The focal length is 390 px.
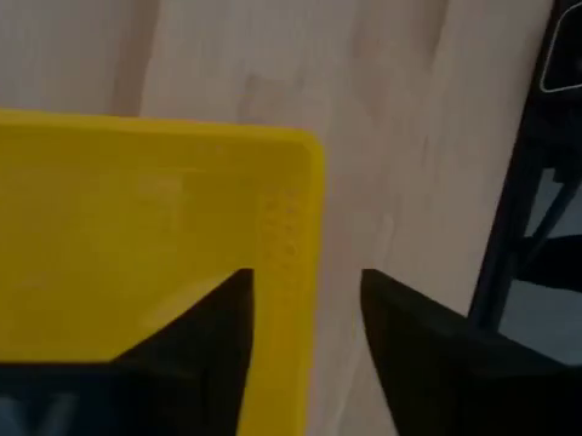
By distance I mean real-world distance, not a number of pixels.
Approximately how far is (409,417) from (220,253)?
129 mm

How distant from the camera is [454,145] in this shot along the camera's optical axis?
228 mm

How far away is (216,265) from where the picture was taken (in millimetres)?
193

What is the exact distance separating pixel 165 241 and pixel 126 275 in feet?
0.080

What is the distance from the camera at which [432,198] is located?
0.229m

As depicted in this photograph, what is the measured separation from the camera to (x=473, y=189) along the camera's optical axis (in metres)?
0.233

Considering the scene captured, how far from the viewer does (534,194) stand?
235 millimetres

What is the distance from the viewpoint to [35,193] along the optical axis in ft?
0.546

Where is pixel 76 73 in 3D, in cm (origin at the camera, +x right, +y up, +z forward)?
(-10.4, 7.0, 18.6)

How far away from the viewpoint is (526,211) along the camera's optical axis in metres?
0.236

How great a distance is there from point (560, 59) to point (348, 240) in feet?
0.494

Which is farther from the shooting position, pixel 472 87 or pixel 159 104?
pixel 472 87

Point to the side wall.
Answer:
[298,230]

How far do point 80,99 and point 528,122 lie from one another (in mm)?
244

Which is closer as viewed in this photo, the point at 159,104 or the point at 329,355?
the point at 159,104

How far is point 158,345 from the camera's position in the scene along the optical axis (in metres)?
0.062

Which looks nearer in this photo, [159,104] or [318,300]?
[159,104]

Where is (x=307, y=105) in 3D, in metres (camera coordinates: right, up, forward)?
(0.008, 0.060, 0.210)
